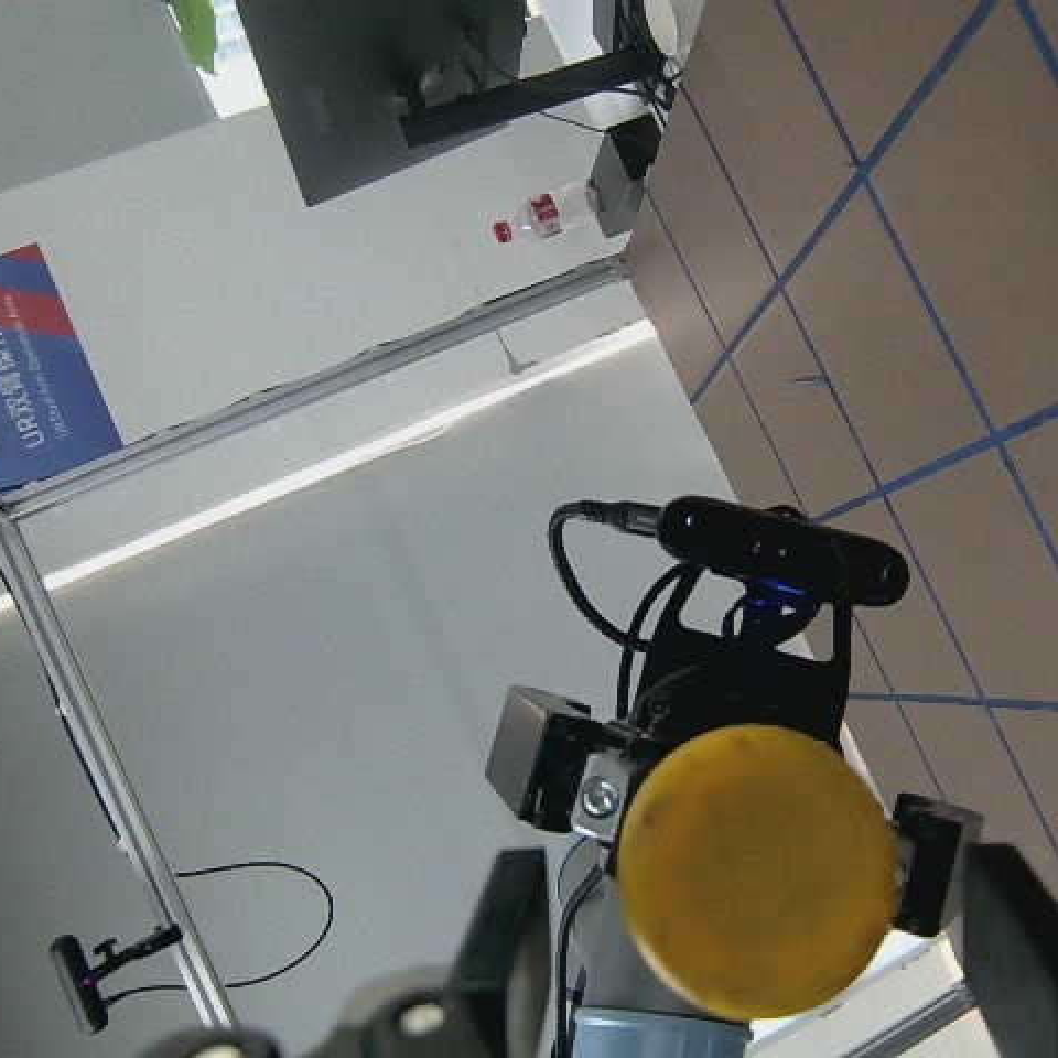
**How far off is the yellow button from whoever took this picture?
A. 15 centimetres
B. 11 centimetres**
A.

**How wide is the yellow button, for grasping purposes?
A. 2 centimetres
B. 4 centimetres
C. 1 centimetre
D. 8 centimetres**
B.

